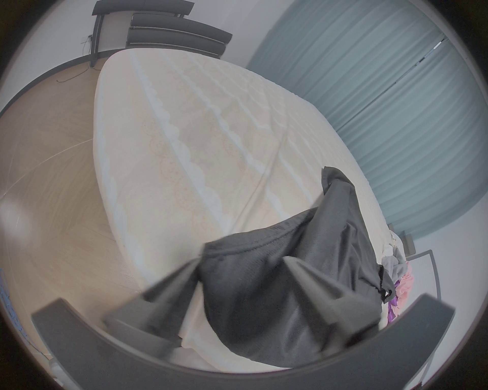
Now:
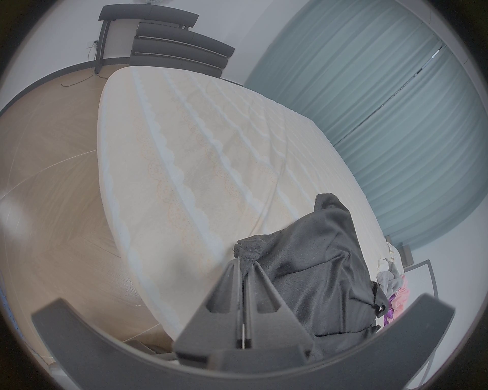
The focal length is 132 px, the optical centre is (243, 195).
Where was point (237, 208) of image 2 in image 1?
[237, 167]
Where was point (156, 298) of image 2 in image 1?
[140, 263]
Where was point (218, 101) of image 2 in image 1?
[216, 75]
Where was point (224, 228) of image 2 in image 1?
[222, 185]
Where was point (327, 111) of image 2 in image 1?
[328, 96]
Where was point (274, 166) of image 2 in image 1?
[275, 135]
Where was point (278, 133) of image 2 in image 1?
[278, 109]
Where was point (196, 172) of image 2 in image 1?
[192, 130]
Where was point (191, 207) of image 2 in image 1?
[185, 161]
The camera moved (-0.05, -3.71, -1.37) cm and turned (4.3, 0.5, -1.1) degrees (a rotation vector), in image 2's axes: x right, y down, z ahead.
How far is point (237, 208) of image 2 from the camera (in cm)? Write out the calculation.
Same point in image 1: (237, 167)
Lens distortion: small
Without the rotation = (237, 167) rotated by (-4.3, -0.5, 1.1) degrees = (236, 177)
Shift in y = 177 - 208 = -31 px
Pixels from centre = 177 - 195 = -18 px
Depth = (focal length × move down - pixels from centre × move ahead) / shift = (132 × (-3.71) - (-18) × (-1.37)) / (-31) = (-489.72 - 24.66) / (-31) = -514.38 / (-31) = 16.6 cm
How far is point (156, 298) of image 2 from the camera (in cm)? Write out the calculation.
Same point in image 1: (140, 263)
Lens distortion: too large to triangulate
Depth by eye ≈ 8.3 cm
